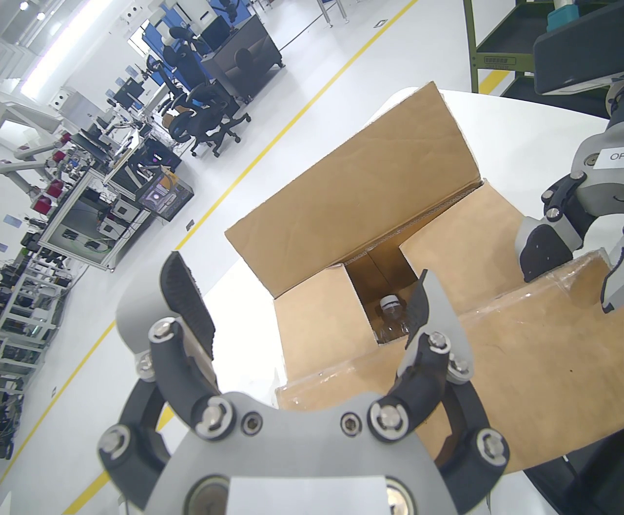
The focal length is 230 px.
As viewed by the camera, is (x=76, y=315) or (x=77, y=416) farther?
(x=76, y=315)

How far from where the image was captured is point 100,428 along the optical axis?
5.810 ft

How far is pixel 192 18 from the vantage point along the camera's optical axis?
2.49 meters

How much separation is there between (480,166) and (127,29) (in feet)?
20.58

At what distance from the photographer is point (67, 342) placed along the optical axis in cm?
299.8

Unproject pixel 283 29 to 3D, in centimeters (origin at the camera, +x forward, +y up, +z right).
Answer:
(384.1, 403.2, -34.8)

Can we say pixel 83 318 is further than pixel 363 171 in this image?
Yes

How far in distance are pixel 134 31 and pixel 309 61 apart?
371.0cm

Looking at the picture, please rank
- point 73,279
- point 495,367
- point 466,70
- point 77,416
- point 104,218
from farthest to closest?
point 73,279, point 104,218, point 77,416, point 466,70, point 495,367

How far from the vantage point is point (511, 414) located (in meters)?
0.16

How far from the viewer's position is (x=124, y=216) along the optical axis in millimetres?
2905

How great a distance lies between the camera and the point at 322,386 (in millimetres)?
229

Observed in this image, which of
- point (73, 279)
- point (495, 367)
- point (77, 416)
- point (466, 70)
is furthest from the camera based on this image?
point (73, 279)

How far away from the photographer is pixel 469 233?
252 mm

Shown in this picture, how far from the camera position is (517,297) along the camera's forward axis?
7.09 inches

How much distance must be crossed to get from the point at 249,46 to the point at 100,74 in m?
3.46

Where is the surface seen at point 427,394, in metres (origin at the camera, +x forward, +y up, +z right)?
(0.068, -0.041, 0.038)

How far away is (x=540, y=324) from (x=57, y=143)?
4259mm

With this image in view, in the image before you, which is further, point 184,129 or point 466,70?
point 184,129

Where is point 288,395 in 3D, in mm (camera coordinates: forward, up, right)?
(239, -141, -15)

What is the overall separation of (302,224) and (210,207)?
91.41 inches

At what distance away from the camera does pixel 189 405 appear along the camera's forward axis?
0.210 feet

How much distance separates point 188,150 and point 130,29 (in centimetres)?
281.3
